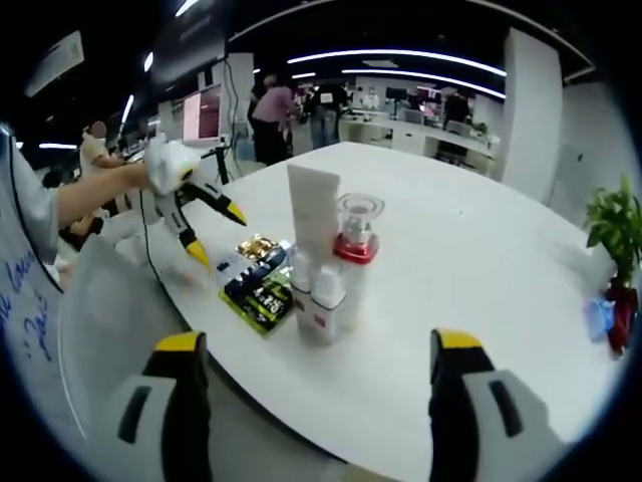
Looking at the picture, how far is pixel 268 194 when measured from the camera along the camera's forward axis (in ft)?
1.890

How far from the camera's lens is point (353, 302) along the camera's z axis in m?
0.212

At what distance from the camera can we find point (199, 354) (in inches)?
3.07

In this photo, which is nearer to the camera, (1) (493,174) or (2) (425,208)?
(2) (425,208)

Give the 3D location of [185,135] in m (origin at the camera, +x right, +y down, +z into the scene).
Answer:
(-0.614, -0.480, 0.734)

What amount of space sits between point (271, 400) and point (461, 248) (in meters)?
0.425

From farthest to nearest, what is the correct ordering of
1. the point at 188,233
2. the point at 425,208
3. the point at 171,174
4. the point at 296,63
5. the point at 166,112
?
1. the point at 296,63
2. the point at 166,112
3. the point at 425,208
4. the point at 188,233
5. the point at 171,174

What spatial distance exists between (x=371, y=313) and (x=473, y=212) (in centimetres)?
47.2

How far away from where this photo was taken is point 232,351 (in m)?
0.221

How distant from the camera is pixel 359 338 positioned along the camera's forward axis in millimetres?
238

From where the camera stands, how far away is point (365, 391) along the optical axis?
0.182 m

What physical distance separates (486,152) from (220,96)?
2522 millimetres

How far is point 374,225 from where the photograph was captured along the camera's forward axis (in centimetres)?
43.7

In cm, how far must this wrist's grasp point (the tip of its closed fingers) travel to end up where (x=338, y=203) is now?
9.9

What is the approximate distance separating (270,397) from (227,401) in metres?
0.053

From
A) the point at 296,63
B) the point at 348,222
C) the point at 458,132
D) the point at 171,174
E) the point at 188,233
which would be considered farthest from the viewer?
the point at 296,63

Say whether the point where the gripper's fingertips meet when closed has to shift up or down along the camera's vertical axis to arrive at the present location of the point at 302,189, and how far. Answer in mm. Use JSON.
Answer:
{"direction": "up", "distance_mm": 102}

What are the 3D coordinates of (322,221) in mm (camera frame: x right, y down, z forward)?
(3, -17, 189)

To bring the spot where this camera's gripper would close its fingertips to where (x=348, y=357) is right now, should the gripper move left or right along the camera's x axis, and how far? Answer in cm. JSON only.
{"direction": "right", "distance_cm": 2.3}

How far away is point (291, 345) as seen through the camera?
232 millimetres

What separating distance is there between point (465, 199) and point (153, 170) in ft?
2.536

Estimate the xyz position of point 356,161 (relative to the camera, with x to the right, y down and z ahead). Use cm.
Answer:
(15.4, -32.7, 82.5)

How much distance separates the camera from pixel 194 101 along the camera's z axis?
2.060 feet

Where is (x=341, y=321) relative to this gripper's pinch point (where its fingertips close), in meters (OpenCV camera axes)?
(0.014, 0.038, 0.100)

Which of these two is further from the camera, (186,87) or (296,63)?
(296,63)

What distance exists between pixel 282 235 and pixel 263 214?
105mm
